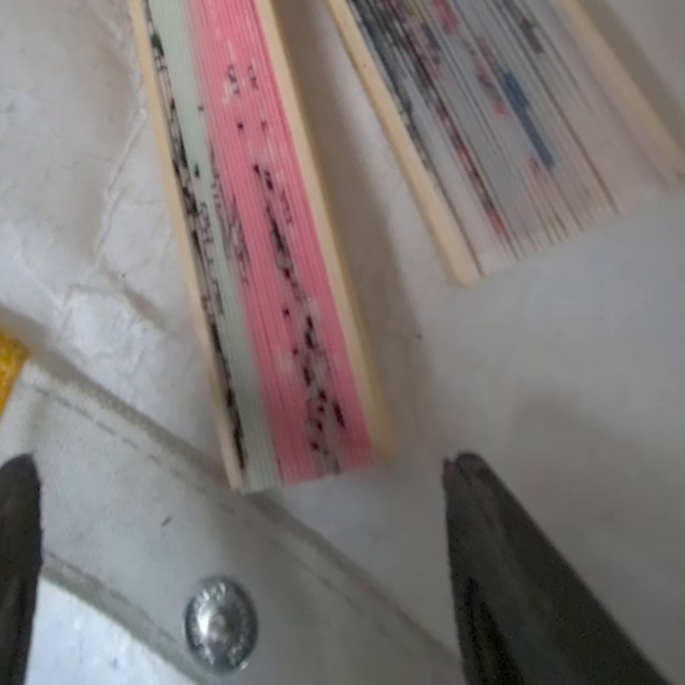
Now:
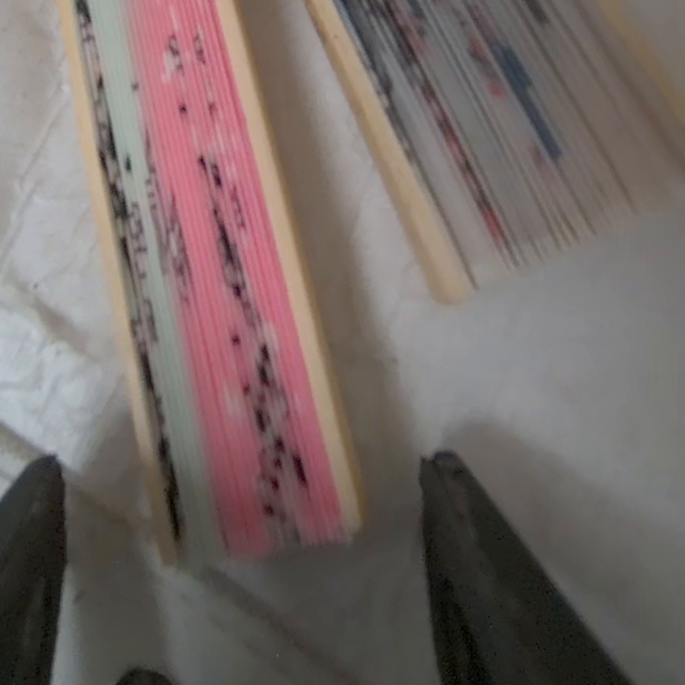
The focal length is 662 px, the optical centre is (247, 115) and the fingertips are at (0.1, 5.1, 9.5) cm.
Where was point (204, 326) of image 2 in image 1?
[261, 301]
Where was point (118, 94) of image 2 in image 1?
[187, 114]
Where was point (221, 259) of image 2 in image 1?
[273, 248]
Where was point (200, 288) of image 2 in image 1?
[257, 270]
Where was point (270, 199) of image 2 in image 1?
[313, 200]
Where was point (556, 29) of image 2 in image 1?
[550, 58]
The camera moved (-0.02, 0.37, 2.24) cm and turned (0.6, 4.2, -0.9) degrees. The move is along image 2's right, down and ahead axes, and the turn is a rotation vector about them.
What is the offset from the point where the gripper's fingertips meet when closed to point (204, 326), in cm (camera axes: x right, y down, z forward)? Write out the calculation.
Same point in image 1: (261, 301)
Lens distortion: small, but non-square pixels can throw off triangulation
Depth by eye ≈ 9.7 cm
Right of the camera ≈ -0.6 cm
Down from the camera ≈ 2.9 cm
Offset = (right, down, depth) - fingertips = (-0.6, 2.9, 9.7) - (0.1, 5.1, 9.5) = (-0.7, -2.2, 0.2) cm
Would the fingertips close on that exact spot? no
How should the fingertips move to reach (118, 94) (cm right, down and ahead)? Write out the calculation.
Same point in image 1: (187, 114)
Lens distortion: small, but non-square pixels can throw off triangulation
Depth by eye ≈ 10.4 cm
Right of the camera = (x - centre x) × depth / focal length = (118 - 247) × 10.4 / 662 = -2.0 cm
Down from the camera = (y - centre y) × depth / focal length = (94 - 115) × 10.4 / 662 = -0.3 cm
Offset = (right, down, depth) - fingertips = (-2.0, -0.3, 10.4) - (0.1, 5.1, 9.5) = (-2.1, -5.4, 0.9) cm
Would the fingertips close on that exact spot? no
